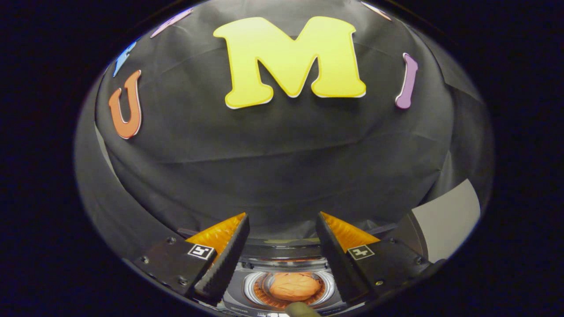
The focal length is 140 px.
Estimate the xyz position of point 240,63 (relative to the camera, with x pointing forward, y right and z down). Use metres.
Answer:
(0.236, -0.104, -0.254)

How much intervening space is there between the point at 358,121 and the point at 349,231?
14.60 inches

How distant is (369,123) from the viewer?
374mm

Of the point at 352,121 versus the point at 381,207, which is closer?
the point at 352,121

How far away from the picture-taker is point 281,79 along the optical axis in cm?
27.4

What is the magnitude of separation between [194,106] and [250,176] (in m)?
0.310

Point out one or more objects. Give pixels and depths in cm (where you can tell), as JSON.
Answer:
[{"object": "orange garment", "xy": [294, 286]}, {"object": "black cloth wall", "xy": [273, 163], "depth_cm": 43.6}, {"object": "small top-loading washing machine", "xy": [246, 288]}, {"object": "pale grey panel", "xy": [447, 218]}, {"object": "lid", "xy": [282, 251]}]

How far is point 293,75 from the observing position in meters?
0.271

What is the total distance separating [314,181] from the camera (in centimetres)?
51.3

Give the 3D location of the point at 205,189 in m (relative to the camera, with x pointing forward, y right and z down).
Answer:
(0.493, -0.321, 0.138)

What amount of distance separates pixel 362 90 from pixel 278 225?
2.626ft

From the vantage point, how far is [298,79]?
276 mm

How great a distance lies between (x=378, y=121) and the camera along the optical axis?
0.371m

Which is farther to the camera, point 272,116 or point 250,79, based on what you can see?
point 272,116

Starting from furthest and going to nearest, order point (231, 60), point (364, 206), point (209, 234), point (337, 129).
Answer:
point (364, 206) → point (337, 129) → point (231, 60) → point (209, 234)

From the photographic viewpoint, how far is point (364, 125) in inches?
14.91

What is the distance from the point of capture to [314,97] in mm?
315

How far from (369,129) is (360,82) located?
17.7 centimetres
